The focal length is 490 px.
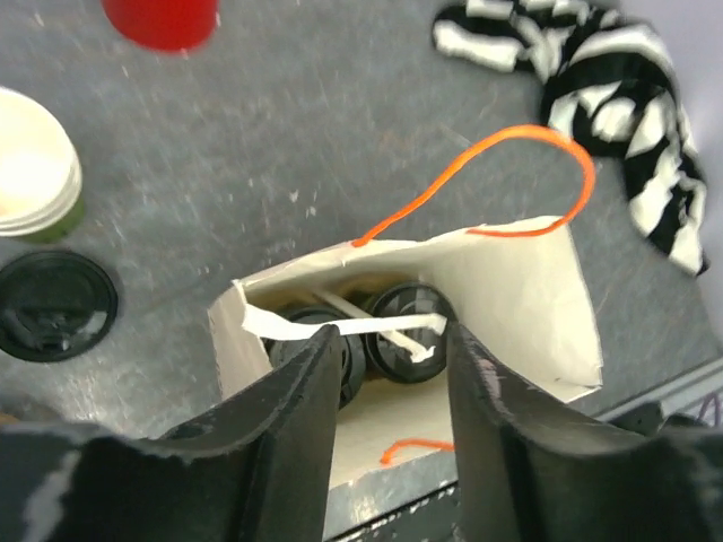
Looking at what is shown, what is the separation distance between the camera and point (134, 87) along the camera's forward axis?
1.606 ft

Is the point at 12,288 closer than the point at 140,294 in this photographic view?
Yes

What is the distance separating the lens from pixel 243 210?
0.508m

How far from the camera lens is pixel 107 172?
1.545ft

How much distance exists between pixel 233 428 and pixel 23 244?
0.457 meters

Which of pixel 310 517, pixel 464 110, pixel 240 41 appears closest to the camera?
pixel 310 517

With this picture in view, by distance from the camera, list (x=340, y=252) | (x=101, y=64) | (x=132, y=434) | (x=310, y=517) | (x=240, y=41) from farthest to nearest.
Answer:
(x=240, y=41) → (x=101, y=64) → (x=132, y=434) → (x=340, y=252) → (x=310, y=517)

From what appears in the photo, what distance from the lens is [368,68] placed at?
579 millimetres

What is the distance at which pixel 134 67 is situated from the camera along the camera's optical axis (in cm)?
49.2

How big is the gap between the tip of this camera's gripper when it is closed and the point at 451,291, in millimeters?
301

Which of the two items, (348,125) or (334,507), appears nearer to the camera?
(334,507)

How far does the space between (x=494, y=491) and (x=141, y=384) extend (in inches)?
17.61

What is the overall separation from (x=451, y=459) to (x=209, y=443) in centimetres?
53.1

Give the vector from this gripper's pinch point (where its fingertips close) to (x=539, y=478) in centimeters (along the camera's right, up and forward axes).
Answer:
(0.9, -0.3, -9.9)

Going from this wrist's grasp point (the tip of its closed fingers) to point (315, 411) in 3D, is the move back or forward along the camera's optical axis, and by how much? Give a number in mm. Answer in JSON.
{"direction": "back", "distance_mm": 49}

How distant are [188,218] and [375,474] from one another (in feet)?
1.068

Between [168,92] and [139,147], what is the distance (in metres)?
0.065

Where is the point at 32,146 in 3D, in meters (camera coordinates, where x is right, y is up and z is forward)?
(-0.236, 0.090, 0.369)

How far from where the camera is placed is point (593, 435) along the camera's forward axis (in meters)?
0.066

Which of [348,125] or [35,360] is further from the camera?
[348,125]

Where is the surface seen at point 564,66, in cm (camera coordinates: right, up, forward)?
(27.0, 27.3, 62.9)

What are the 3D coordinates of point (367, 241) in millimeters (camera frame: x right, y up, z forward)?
(4, 16, 268)

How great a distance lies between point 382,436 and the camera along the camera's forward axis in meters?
0.306

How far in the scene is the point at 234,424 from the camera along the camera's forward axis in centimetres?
7.8

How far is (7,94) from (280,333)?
247 mm

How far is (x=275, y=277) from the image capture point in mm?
275

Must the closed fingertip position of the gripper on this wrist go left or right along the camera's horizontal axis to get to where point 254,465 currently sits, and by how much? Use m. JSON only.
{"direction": "left", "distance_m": 0.022}
